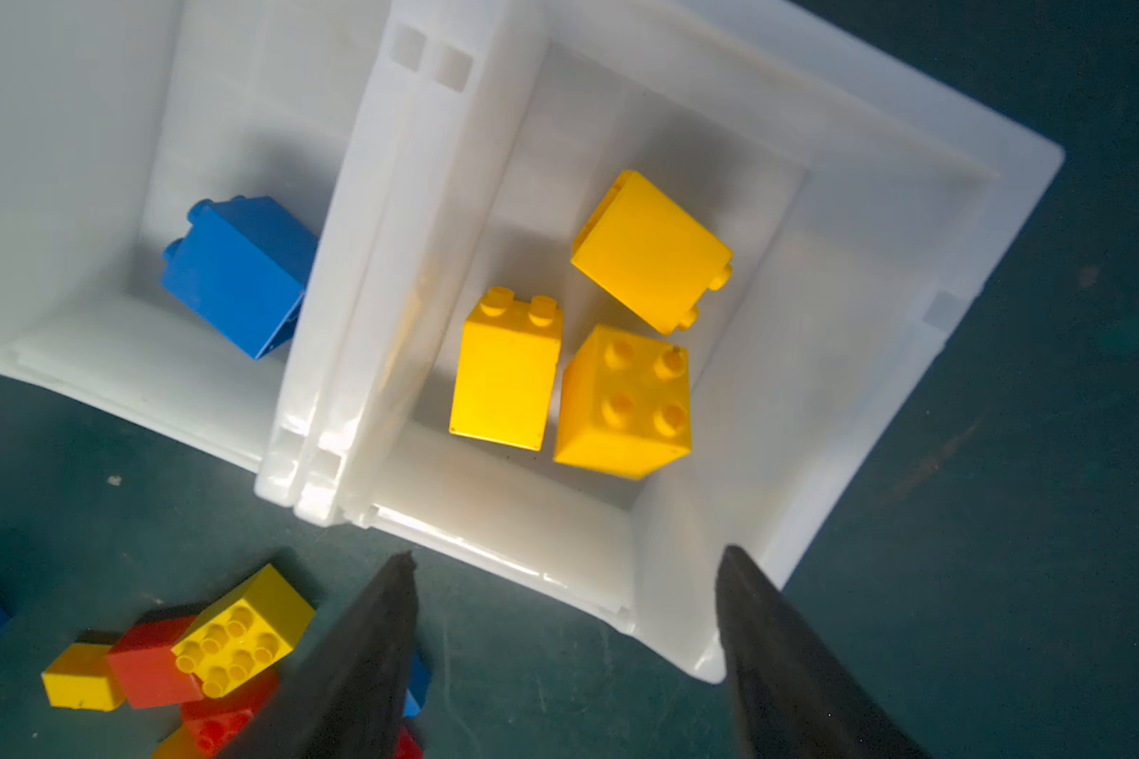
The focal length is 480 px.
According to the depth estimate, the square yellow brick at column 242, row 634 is 21.1 cm from the camera.
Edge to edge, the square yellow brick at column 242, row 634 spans 3.5 cm.
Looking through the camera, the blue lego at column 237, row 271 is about 15.2 cm away.
